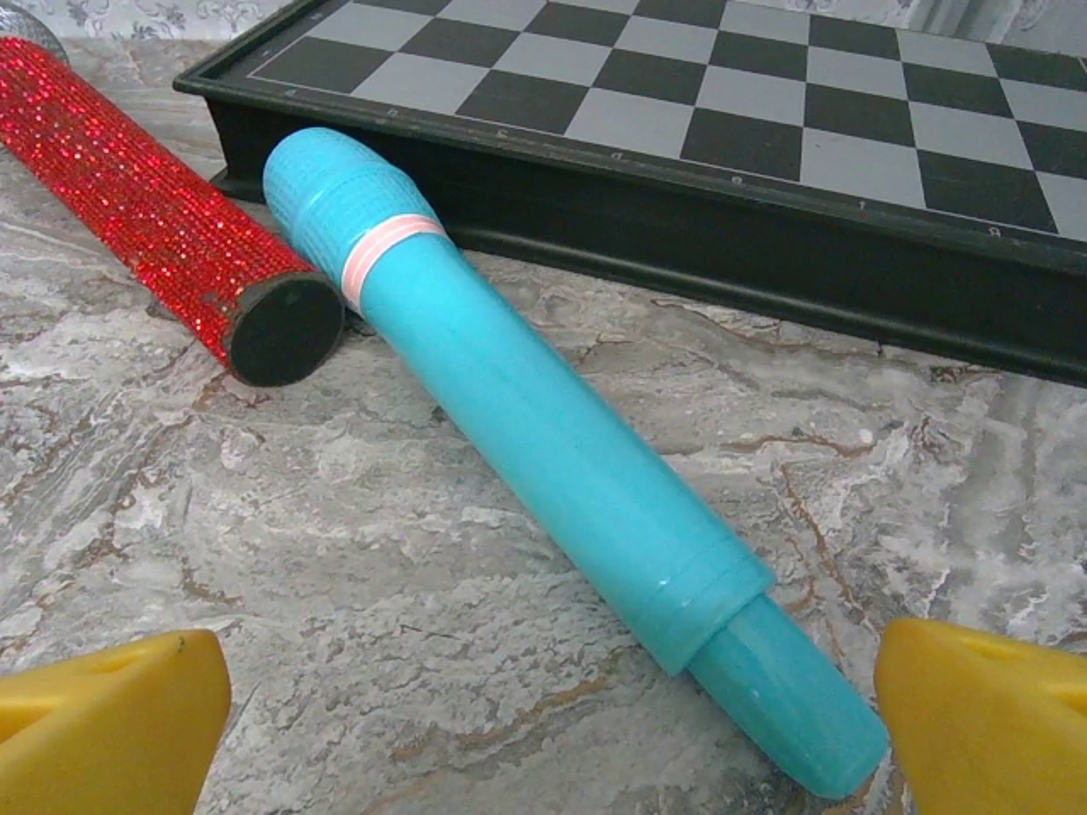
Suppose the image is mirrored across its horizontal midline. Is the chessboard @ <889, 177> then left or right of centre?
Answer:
Right.
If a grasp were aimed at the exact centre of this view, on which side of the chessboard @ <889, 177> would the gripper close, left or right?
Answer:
Left.
